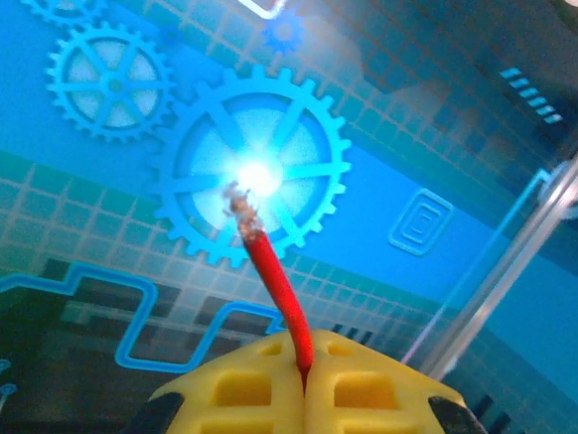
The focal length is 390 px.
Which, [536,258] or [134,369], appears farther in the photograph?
[536,258]

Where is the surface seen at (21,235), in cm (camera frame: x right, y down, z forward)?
(-30.9, 2.2, 45.0)

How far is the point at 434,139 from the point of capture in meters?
0.615

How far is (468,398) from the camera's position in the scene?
0.808 metres

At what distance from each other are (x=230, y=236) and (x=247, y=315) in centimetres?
15.2

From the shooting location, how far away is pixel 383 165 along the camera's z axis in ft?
1.977

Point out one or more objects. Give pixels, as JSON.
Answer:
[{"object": "single thin red wire", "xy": [274, 271]}]

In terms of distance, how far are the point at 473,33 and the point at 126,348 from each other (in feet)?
2.248

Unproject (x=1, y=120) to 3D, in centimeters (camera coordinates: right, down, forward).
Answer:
(-29.2, -9.8, 39.5)

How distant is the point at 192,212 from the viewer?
51.9 cm

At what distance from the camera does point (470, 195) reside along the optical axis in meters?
0.702

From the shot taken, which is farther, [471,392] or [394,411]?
[471,392]

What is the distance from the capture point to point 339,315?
714 mm

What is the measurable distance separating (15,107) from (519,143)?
76.0 cm

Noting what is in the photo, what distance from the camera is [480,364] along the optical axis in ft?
2.657

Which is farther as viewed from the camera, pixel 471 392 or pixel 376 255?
pixel 471 392

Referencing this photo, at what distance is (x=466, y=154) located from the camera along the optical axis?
654 millimetres

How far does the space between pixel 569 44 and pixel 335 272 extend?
0.551 metres
